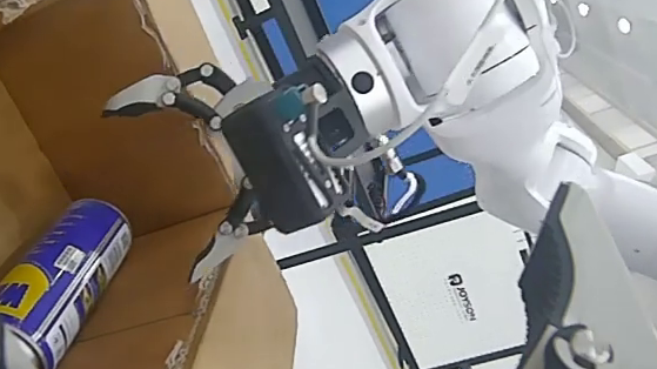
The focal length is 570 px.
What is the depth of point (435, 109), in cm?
37.1
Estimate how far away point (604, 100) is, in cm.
596.4
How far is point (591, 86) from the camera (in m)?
6.077
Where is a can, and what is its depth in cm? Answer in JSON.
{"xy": [66, 284], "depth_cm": 38.6}
